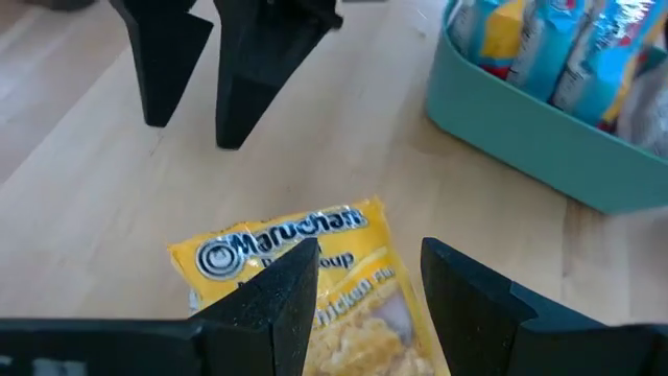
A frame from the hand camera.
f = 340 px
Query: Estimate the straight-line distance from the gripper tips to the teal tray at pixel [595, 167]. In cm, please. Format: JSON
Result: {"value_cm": 18.3}
